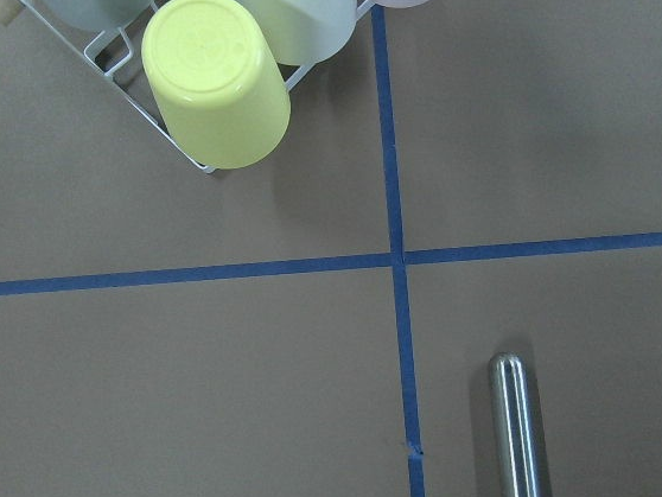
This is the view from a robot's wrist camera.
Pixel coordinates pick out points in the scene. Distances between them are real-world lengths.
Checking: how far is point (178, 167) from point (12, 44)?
Close to 17 centimetres.
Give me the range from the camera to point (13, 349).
Depth: 41 centimetres.
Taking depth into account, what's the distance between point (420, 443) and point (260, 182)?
Somewhere around 22 centimetres.
